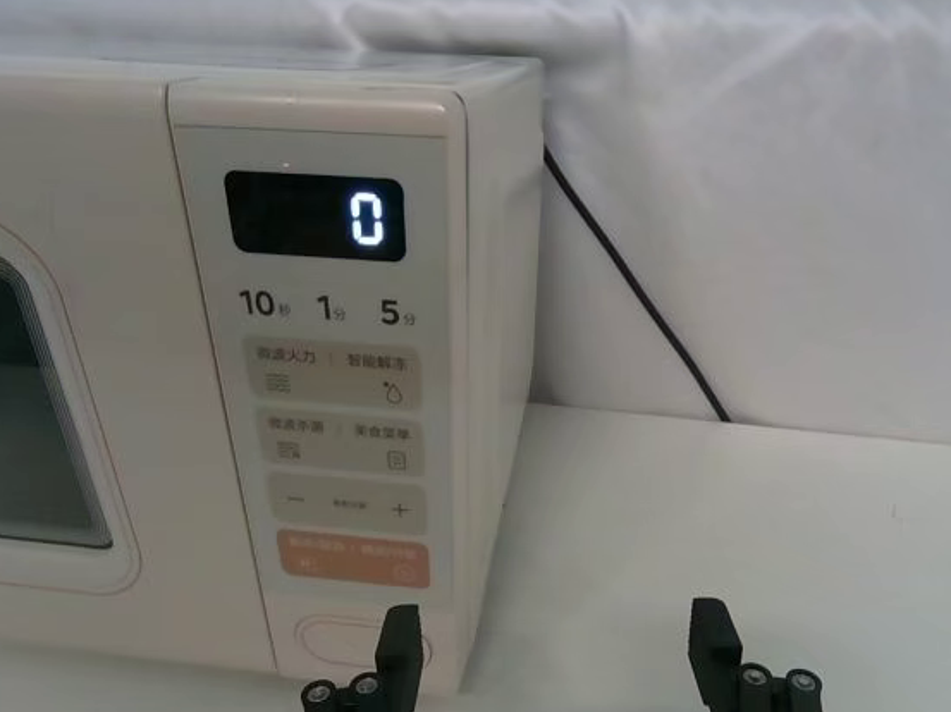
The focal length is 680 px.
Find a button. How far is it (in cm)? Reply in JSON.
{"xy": [356, 640], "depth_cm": 27.8}
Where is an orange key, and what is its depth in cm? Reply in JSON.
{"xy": [353, 559], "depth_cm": 25.6}
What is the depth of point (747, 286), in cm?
48.1
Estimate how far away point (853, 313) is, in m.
0.479
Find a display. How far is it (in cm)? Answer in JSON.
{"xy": [313, 214], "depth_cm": 19.4}
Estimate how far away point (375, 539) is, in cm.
25.0
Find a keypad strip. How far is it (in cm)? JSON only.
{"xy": [329, 384], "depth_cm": 22.1}
